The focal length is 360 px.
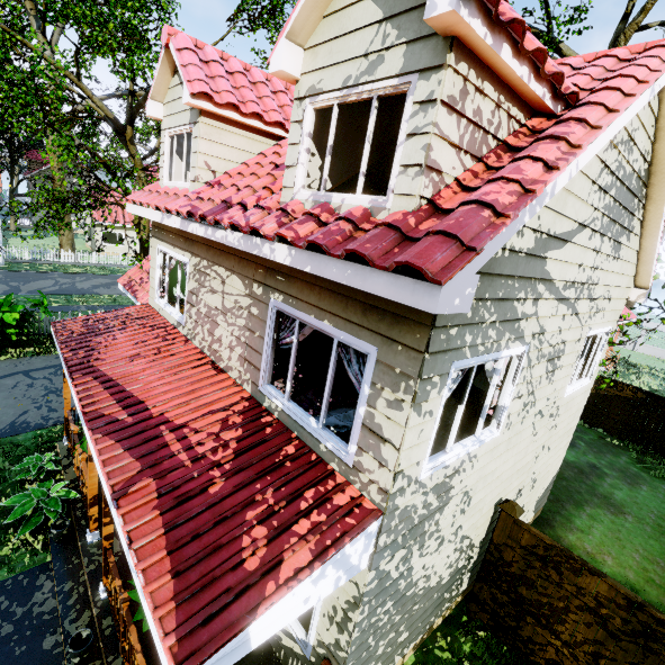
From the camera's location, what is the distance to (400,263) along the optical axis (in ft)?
8.71

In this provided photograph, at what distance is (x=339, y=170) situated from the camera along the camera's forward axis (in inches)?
195

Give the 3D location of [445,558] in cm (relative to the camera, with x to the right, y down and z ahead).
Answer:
(170, 343, 556)

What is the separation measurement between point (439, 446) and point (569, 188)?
4131 mm

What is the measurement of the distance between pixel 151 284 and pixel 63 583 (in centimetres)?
613

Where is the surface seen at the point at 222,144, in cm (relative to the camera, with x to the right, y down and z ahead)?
(-208, -353, 666)

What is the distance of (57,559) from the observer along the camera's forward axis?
6300 mm

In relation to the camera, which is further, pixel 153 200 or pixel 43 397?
pixel 43 397

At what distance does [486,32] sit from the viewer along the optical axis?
9.20 ft

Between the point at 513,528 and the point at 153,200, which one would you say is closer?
the point at 513,528

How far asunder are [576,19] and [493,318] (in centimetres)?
2506

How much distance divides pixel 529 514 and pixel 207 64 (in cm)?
1207

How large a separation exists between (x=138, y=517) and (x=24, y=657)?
13.5 feet

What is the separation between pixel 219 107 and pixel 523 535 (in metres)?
9.04

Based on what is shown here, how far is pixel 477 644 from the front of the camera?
249 inches

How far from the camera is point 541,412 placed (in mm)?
6577

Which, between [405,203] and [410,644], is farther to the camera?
[410,644]

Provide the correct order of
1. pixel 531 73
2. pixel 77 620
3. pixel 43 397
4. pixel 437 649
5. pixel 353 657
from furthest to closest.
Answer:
pixel 43 397, pixel 437 649, pixel 77 620, pixel 353 657, pixel 531 73

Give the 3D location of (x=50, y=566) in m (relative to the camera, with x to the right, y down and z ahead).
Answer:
(-5.04, 4.17, 6.38)

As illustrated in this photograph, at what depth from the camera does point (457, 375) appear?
414 centimetres

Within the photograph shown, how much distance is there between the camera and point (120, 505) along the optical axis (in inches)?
145

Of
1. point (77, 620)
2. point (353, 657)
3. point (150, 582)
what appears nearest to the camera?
point (150, 582)

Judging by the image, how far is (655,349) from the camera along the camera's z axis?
114 ft
